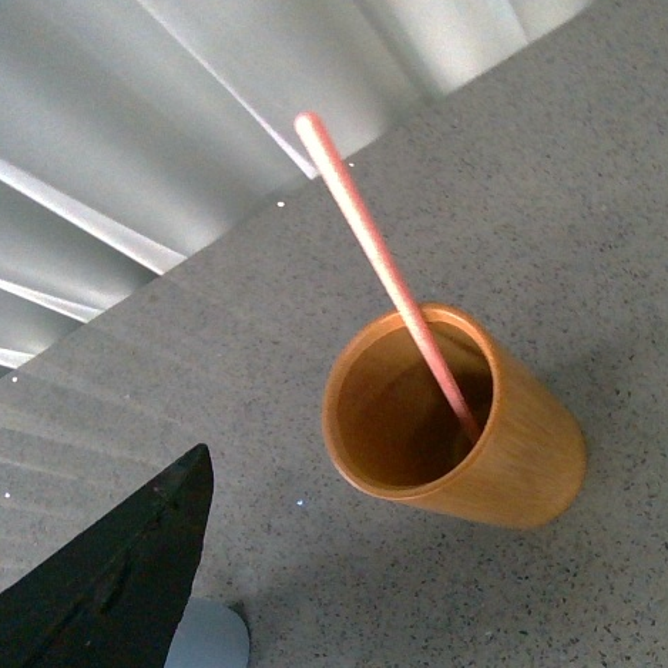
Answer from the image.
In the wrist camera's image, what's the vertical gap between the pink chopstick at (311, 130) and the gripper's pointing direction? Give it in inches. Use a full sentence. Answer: Viewed through the wrist-mounted camera, the pink chopstick at (311, 130) is displaced vertically from the gripper's boresight by 1.3 inches up.
